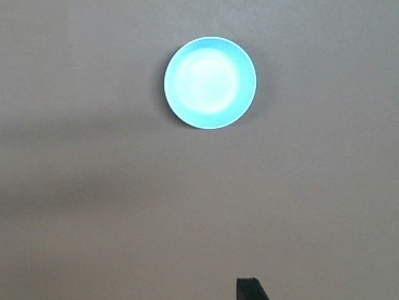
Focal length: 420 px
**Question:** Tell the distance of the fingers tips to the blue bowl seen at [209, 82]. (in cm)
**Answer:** 44.6cm

